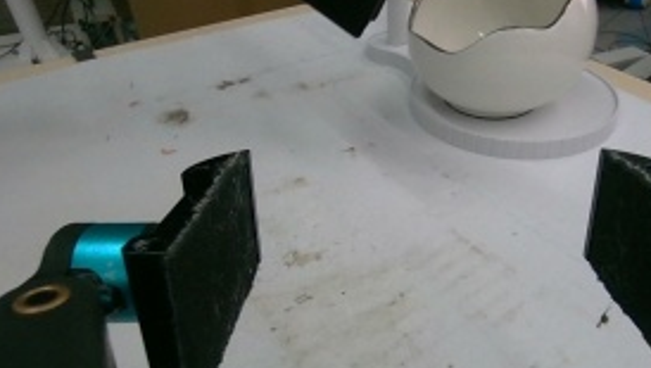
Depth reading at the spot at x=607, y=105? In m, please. 0.382
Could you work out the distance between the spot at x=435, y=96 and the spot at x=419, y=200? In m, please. 0.123
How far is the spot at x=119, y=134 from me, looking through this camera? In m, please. 0.429
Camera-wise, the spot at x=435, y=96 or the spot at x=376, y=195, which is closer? spot at x=376, y=195
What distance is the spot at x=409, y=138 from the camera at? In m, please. 0.388
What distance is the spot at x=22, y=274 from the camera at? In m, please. 0.304
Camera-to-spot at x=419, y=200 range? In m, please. 0.326
